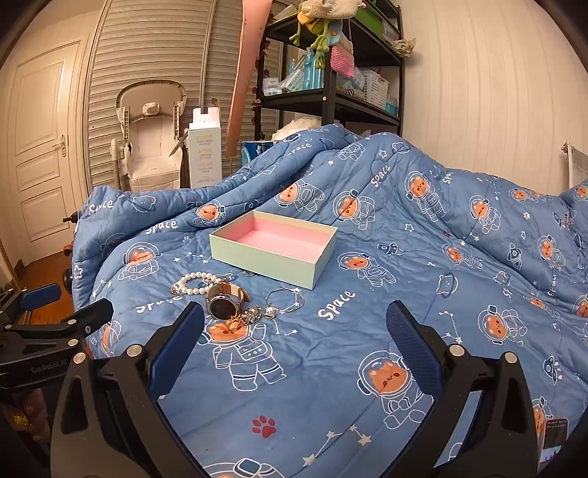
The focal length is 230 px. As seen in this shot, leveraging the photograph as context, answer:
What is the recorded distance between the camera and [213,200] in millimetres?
517

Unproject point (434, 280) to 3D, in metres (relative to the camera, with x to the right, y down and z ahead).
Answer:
(0.257, 0.080, 0.351)

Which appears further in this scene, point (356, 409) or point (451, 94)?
point (451, 94)

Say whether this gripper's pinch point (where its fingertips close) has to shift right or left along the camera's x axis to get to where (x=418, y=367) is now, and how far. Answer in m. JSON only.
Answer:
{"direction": "right", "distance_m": 0.048}

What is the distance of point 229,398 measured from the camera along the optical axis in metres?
0.164

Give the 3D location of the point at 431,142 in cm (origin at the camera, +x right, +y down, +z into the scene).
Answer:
(86.6, -59.2, 113.1)

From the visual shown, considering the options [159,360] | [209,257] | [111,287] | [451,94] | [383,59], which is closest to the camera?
[159,360]

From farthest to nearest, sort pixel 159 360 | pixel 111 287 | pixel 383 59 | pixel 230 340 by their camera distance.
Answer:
pixel 383 59
pixel 111 287
pixel 230 340
pixel 159 360

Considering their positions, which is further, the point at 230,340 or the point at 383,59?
the point at 383,59

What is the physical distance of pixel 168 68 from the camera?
1051mm

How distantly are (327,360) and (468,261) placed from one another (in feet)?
1.414

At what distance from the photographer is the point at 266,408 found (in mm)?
160

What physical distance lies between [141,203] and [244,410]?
0.429 m

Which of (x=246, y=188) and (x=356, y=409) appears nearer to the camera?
(x=356, y=409)

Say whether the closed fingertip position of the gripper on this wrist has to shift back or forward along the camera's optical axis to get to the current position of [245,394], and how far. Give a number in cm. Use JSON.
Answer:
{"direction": "forward", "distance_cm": 4.2}

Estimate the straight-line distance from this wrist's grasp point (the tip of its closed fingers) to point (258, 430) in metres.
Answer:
0.131

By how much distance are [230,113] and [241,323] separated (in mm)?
837

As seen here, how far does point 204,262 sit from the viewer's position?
1.260ft

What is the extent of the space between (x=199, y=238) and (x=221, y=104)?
4.852 ft

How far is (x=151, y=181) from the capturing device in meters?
1.098

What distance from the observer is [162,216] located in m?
0.441

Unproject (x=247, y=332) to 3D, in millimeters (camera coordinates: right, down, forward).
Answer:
(-56, 116, 252)

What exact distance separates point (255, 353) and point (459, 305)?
327mm

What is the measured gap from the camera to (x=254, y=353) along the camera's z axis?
223mm

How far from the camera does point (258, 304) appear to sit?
306mm

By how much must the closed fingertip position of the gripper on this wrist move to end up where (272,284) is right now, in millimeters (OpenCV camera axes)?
(-34, 37, 221)

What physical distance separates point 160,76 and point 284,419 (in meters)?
1.779
